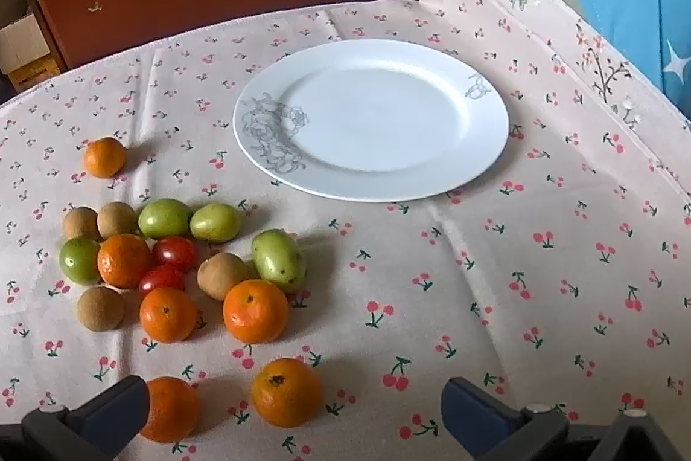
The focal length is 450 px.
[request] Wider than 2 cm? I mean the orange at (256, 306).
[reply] Yes
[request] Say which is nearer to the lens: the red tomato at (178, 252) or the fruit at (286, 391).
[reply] The nearer one is the fruit.
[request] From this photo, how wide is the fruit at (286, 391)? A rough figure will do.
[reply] 3 cm, roughly.
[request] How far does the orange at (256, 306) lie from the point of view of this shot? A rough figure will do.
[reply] It's about 22 cm away.
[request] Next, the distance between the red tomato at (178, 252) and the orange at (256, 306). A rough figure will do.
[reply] approx 7 cm
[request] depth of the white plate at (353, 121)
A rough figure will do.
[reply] Roughly 32 cm from the viewpoint.
